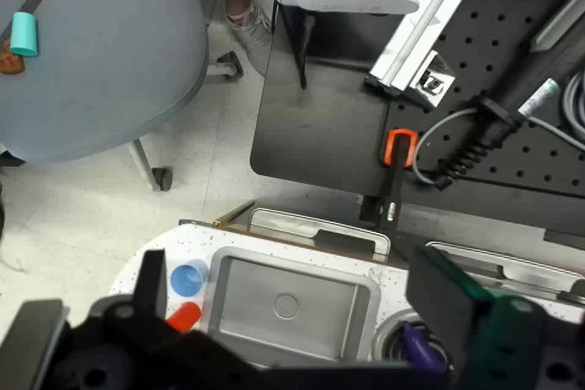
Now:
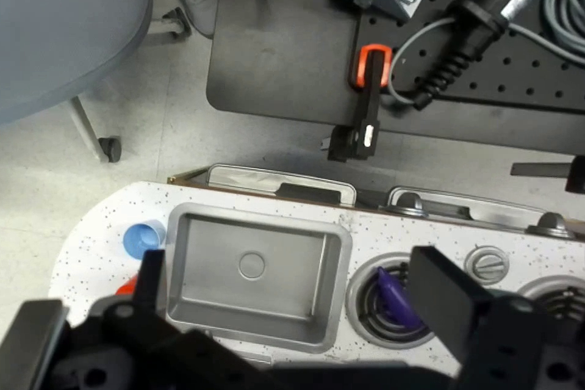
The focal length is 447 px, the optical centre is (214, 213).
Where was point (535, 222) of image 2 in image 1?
[568, 288]
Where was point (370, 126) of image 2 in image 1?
[393, 203]
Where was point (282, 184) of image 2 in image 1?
[319, 231]
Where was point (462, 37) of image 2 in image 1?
[482, 128]
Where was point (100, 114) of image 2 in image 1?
[154, 145]
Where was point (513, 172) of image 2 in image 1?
[545, 238]
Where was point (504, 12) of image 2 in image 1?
[521, 109]
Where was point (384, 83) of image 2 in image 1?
[408, 163]
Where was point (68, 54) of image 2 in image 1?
[132, 104]
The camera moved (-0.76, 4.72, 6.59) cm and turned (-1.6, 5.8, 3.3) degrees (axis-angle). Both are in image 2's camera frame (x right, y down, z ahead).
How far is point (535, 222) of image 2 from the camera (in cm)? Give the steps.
Same point in image 1: (568, 288)
Lens distortion: small
Corrected for the turn = (568, 288) rotated by (1.6, -5.8, -3.3) degrees = (502, 253)
Shift in x = 502 - 535 = -33 px
Pixels from centre = 502 - 214 = 288 px
Depth = (focal length * move right - pixels from centre * move ahead) / shift = (447 * (-0.76) - 288 * 6.59) / (-33) = (-339.72 - 1897.92) / (-33) = -2237.64 / (-33) = 67.8 cm
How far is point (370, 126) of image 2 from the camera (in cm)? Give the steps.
Same point in image 1: (393, 203)
Lens distortion: small
Corrected for the turn = (393, 203) rotated by (1.6, -5.8, -3.3) degrees = (341, 182)
Shift in y = 182 - 126 = 56 px
Pixels from centre = 182 - 213 = -31 px
Depth = (focal length * move down - pixels from centre * move ahead) / shift = (447 * 4.72 - (-31) * 6.59) / 56 = (2109.84 - (-204.29)) / 56 = 2314.13 / 56 = 41.3 cm
